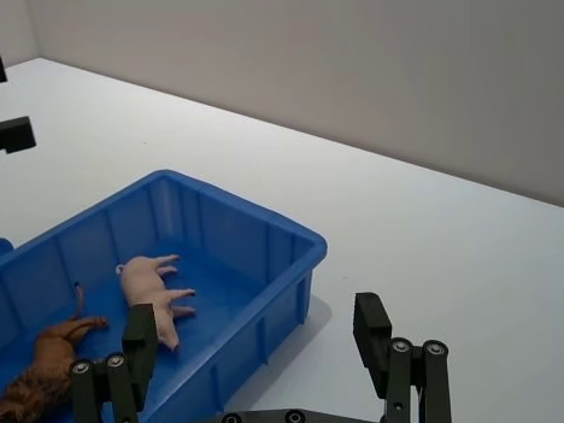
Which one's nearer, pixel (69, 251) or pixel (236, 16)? Pixel (69, 251).
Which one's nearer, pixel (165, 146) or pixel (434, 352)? Pixel (434, 352).
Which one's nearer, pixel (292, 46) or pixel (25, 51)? Pixel (292, 46).
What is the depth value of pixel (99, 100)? 28.0 inches.
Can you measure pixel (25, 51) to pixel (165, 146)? 19.2 inches.
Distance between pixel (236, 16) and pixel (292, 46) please 3.5 inches.
